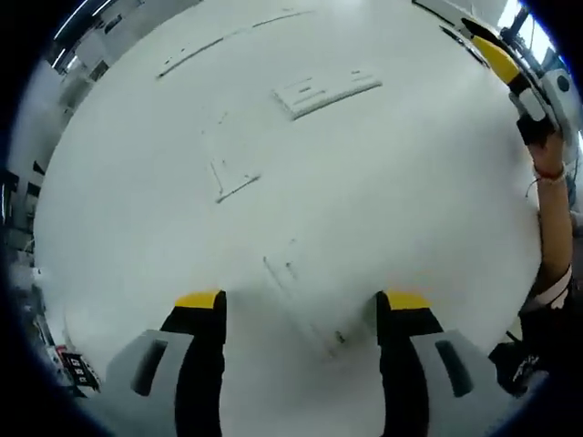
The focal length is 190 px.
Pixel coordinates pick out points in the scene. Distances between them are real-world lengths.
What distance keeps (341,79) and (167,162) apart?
0.200m

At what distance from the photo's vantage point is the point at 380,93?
0.153m

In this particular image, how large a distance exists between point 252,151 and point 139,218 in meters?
0.137

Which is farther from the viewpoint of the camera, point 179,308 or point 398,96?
point 398,96

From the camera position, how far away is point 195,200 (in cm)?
14.3

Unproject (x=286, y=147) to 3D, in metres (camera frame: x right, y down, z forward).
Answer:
(-0.009, -0.053, 0.148)

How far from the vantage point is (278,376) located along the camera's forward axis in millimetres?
102

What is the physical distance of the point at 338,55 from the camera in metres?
0.170

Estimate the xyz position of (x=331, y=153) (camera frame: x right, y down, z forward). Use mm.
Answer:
(26, -47, 143)

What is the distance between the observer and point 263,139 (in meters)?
0.151

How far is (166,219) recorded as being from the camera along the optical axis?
0.141 metres

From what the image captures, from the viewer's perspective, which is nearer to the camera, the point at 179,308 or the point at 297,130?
the point at 179,308

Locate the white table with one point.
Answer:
[437, 200]

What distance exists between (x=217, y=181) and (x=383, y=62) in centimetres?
23.7

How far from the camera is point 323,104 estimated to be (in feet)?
0.502

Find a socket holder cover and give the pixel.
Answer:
[290,266]

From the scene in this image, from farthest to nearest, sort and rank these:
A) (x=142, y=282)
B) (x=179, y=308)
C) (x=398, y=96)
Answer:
(x=398, y=96) → (x=142, y=282) → (x=179, y=308)

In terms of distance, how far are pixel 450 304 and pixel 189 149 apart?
0.882 ft

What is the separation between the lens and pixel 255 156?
147mm
